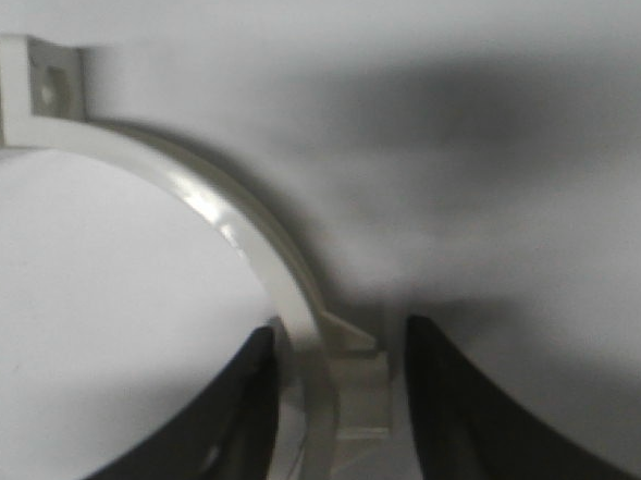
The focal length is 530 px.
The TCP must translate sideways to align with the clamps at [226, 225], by 2.4 centimeters to the left.
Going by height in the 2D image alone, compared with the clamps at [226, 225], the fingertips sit lower.
